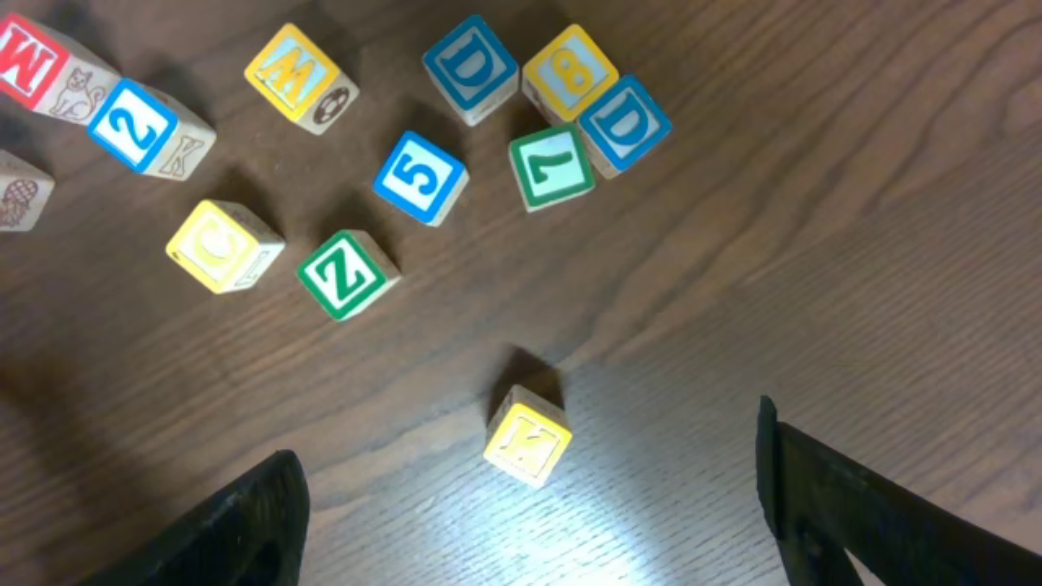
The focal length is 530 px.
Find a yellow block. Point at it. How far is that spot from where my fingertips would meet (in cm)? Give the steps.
Where the fingertips would meet: at (514, 484), depth ≈ 9.5 cm
Yellow block: at (290, 72), depth ≈ 21.9 cm
Ahead = object depth − fingertip depth = 21.9 − 9.5 = 12.4 cm
Right of the fingertips ≈ -9.4 cm
Down from the fingertips ≈ -12.6 cm
Distance = √(ahead² + right² + down²) = √(12.4² + (-9.4)² + (-12.6)²) = 20.0 cm
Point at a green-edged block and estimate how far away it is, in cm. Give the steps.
Pixel: (547, 153)
Edge pixels: (517, 178), (587, 154)
Size in the image = √((587 − 517)² + (178 − 154)²) = 74 px
Actual size ≈ 3.1 cm
Distance from the camera = focal length × actual size / size in the image = 530 × 3.1 / 74 = 22.2 cm
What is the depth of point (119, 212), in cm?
25.3
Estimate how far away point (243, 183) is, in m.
0.253
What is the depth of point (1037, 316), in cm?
26.7
